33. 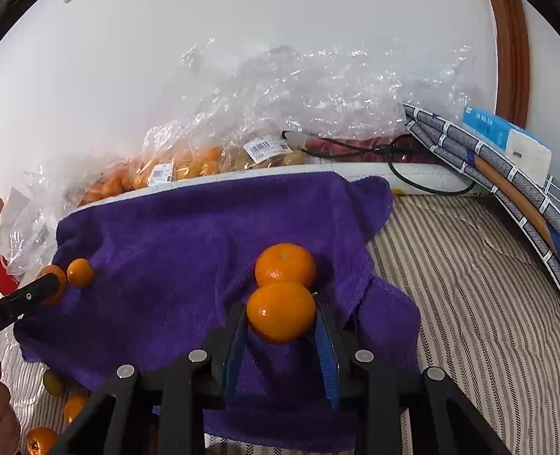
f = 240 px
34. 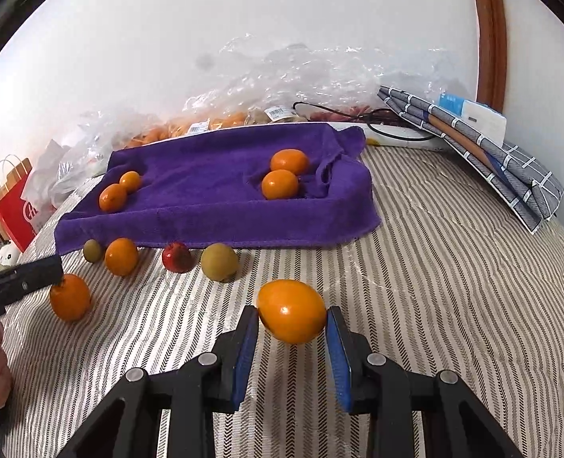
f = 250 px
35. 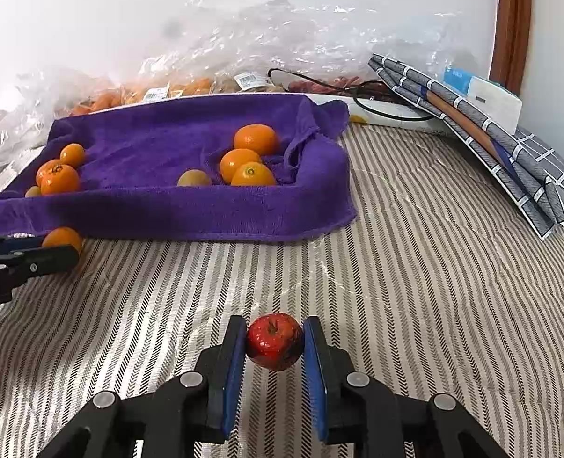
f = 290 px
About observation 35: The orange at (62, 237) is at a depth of 0.166m.
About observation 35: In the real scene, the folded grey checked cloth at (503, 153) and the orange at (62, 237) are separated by 0.385m, point to point.
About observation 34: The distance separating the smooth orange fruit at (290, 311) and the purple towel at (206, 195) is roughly 0.191m.
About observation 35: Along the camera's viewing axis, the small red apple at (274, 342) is 0.101m out.
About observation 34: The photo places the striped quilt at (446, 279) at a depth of 0.147m.
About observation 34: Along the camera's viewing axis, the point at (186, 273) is 0.180m out.
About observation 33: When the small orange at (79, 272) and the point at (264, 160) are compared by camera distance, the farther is the point at (264, 160).
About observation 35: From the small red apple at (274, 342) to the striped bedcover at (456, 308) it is 0.119m.
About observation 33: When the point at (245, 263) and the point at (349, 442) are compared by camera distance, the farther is the point at (245, 263).
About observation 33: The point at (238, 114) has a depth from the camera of 0.323m.
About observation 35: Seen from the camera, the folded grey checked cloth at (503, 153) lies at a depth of 0.214m.
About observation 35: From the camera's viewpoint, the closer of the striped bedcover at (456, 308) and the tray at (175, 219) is the striped bedcover.
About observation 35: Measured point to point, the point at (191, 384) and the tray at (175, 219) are 0.132m apart.
